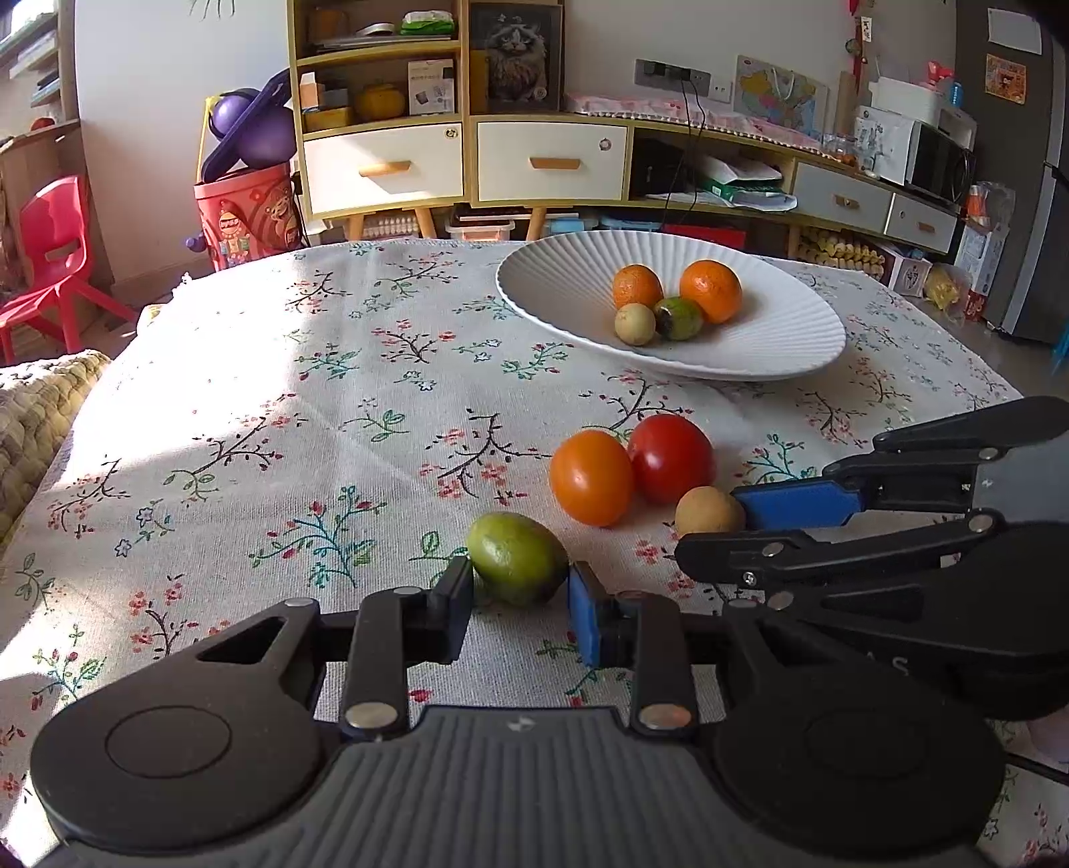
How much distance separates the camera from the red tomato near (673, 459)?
187 mm
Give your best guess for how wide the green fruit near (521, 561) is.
33 mm
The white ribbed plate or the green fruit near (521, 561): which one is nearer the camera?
The green fruit
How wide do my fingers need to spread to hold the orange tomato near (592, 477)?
35 mm
